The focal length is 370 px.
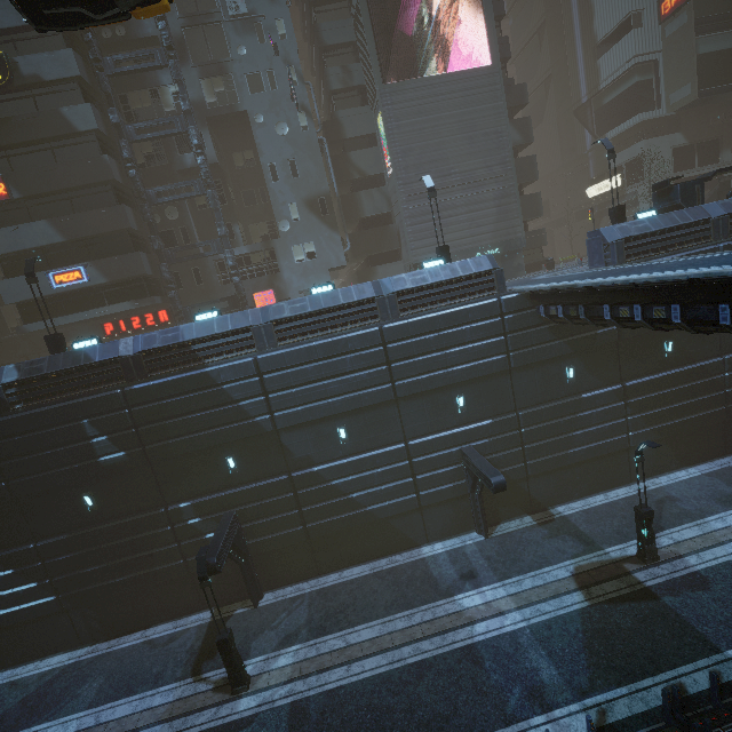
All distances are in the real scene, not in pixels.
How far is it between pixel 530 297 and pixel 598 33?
42.0 meters

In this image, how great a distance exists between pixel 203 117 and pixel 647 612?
36.8 m

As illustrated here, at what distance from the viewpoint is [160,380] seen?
16.5 metres

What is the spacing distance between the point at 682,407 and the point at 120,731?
29.4 meters

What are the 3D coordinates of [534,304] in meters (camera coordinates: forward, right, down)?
(18.02, 8.30, -3.01)

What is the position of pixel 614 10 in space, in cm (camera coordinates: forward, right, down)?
(3672, 2496, -3563)

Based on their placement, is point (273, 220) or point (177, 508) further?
point (273, 220)

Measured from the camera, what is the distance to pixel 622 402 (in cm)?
1956

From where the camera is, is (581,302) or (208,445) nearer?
(581,302)

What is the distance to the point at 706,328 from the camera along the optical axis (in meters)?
10.5

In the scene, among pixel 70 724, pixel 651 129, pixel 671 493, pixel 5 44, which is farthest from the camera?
pixel 651 129

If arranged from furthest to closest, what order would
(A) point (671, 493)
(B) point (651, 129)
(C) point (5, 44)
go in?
(B) point (651, 129) → (C) point (5, 44) → (A) point (671, 493)

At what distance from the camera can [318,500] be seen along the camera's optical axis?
18250 millimetres

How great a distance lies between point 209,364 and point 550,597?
17722mm

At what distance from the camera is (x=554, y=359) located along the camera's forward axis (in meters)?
18.8

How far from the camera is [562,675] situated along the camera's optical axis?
477 inches

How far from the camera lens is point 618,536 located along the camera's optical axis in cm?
1717

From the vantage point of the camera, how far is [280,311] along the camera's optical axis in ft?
56.7

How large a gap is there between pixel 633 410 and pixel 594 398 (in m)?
2.46

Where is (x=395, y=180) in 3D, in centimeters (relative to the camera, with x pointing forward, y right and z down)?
(2673, 213, -1358)

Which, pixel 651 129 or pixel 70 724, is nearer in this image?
pixel 70 724

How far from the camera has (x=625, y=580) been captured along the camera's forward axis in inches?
588

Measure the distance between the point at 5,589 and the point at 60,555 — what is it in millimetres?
3003
